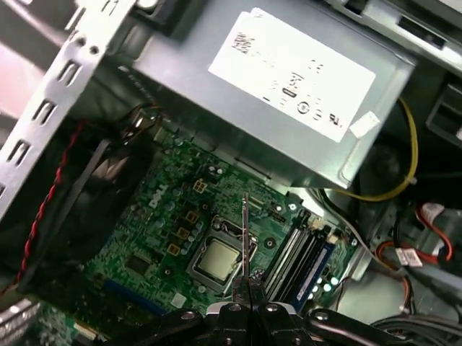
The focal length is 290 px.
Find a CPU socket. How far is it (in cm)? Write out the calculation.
Pixel: (215, 264)
Edge pixels: (205, 285), (236, 225)
Size in pixels = √((236 − 205)² + (285 − 225)²) = 68 px
True size ≈ 6.6 cm
Depth = focal length × true size / size in pixels = 290 × 6.6 / 68 = 28.1 cm
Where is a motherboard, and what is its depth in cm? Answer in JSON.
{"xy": [170, 256], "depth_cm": 28.6}
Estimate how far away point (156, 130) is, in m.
0.26
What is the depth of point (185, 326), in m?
0.10
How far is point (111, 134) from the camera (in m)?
0.20
